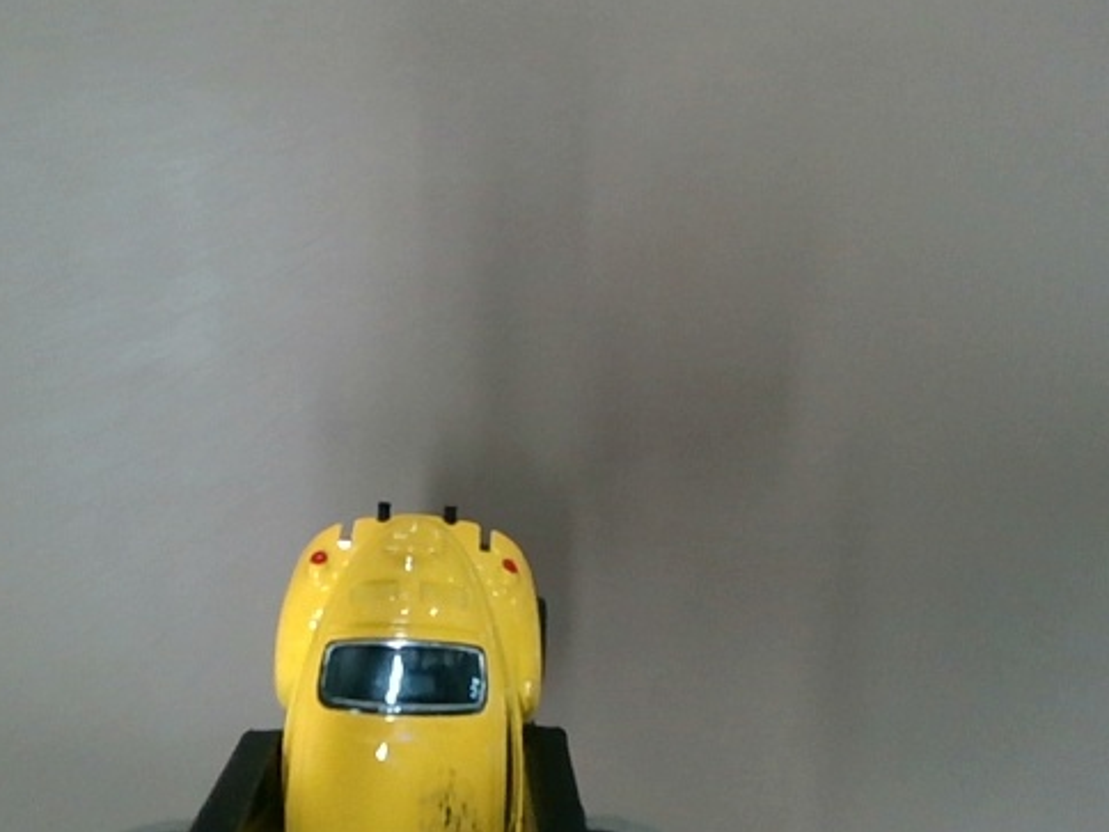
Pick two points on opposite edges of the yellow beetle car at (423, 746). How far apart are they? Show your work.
Physical span ~ 3.8 cm
Endpoints: (282, 742), (522, 749)
Span in pixels = sqrt((522 - 282)**2 + (749 - 742)**2) = 240 px
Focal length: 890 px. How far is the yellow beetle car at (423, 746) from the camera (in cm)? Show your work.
Distance from the camera = focal length * physical span / span in pixels = 890 * 3.8 / 240 = 14.1 cm
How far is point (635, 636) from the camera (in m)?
0.300
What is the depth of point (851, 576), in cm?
30.5
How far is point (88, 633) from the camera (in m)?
0.282
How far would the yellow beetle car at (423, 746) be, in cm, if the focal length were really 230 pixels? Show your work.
Distance from the camera = focal length * physical span / span in pixels = 230 * 3.8 / 240 = 3.6 cm
